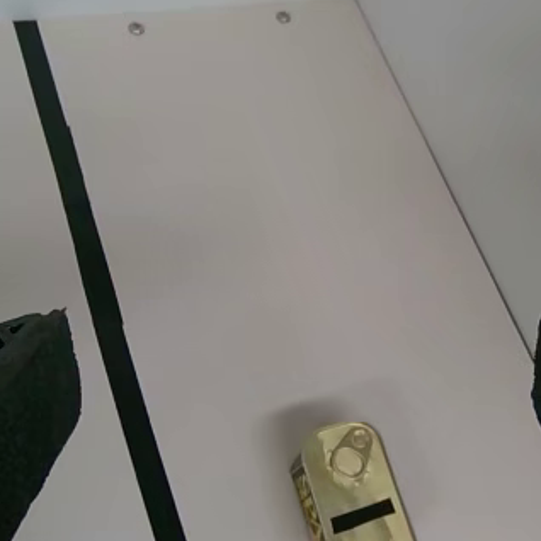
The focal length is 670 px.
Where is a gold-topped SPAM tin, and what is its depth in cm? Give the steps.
Location: (351, 506)
Endpoints: (307, 520), (397, 490)
Size in pixels = √((397 - 307)² + (520 - 490)²) = 95 px
Real size ≈ 6.1 cm
Distance from the camera = focal length · real size / size in pixels = 670 · 6.1 / 95 = 43.0 cm
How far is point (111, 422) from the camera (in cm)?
44.6
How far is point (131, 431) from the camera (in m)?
0.447
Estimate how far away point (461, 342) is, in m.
0.545
